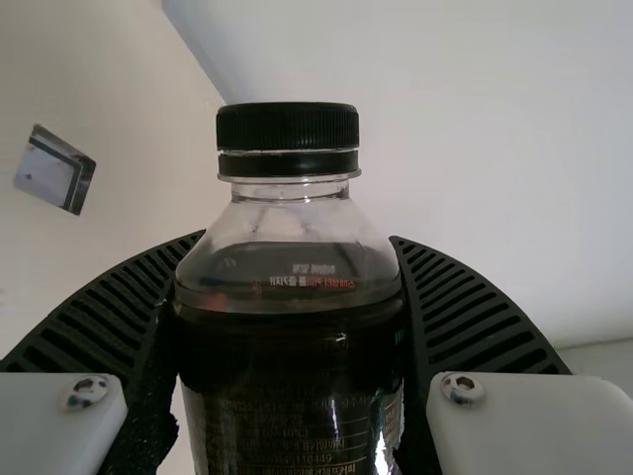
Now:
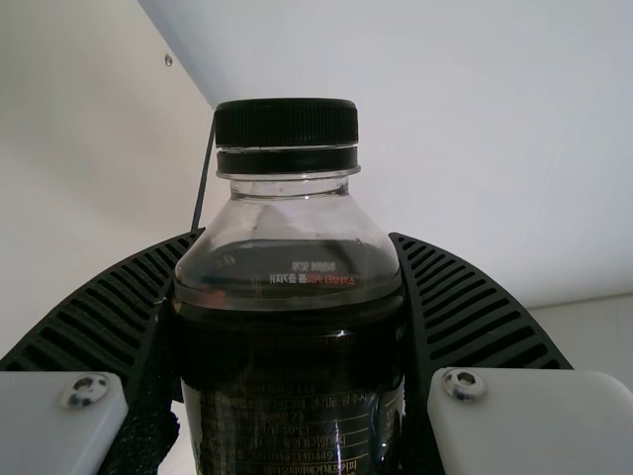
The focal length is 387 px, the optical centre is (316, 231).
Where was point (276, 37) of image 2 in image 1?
[322, 82]
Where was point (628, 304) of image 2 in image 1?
out of view
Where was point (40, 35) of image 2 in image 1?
[122, 101]
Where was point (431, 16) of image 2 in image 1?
[472, 53]
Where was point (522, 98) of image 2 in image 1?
[569, 123]
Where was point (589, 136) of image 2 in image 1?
out of view
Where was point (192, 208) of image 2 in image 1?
hidden
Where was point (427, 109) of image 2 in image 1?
[471, 139]
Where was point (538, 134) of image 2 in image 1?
[588, 156]
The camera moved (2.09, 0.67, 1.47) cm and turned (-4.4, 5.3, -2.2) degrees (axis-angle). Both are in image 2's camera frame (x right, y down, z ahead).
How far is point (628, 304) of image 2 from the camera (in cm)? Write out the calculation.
Match in image 1: out of view, so can't triangulate
Depth ≈ 135.3 cm
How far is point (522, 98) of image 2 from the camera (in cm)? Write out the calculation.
Match in image 1: (569, 123)
Lens distortion: small
With the camera's turn undone = (569, 123) rotated by (4.4, -5.3, 2.2) degrees = (530, 106)
Parallax in x = 530 - 522 = 8 px, too small to triangulate
Depth ≈ 54.8 cm
